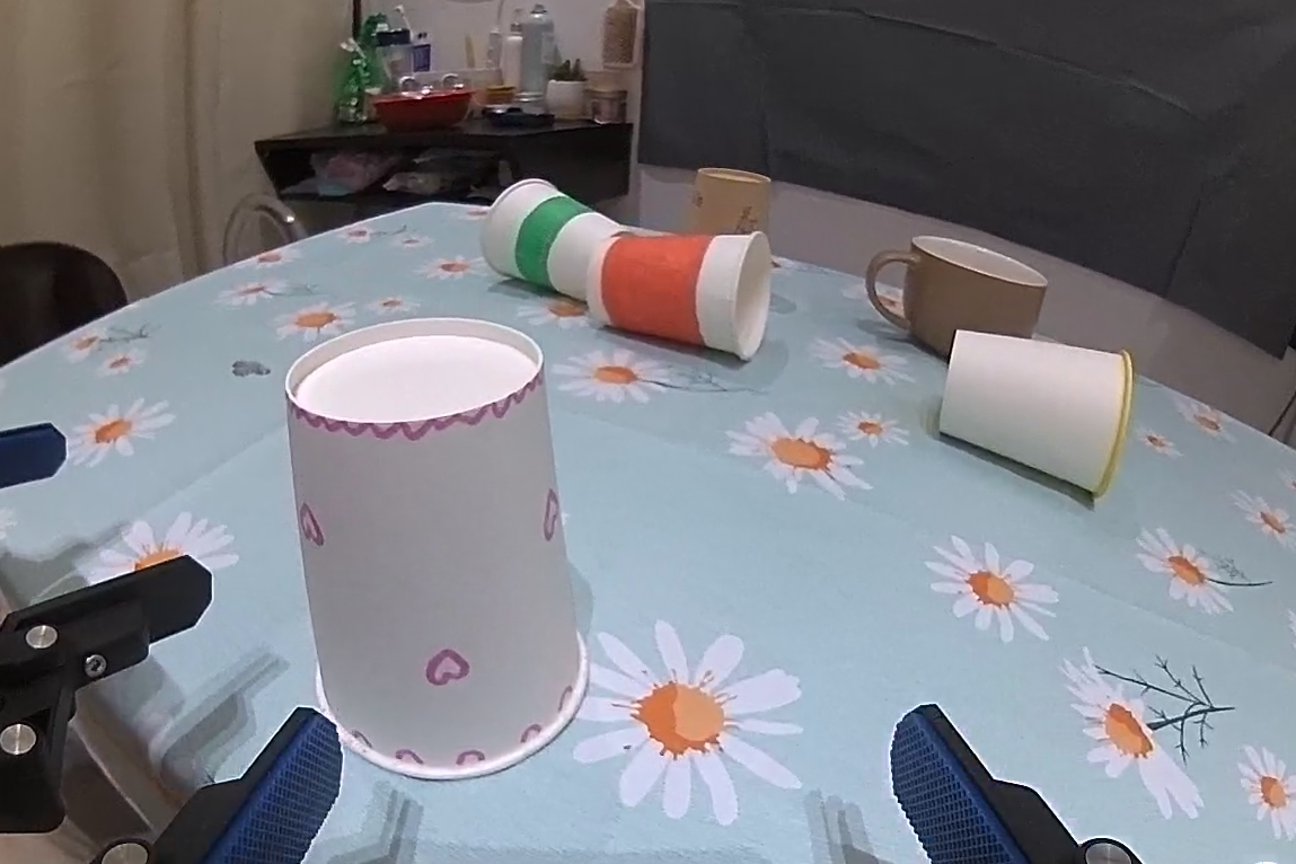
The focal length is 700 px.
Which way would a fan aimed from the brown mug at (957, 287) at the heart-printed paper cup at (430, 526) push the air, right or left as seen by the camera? left
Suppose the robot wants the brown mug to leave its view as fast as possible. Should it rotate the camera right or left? left
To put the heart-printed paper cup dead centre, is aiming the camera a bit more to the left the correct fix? yes
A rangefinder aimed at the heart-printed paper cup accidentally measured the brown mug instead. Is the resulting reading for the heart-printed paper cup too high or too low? too high
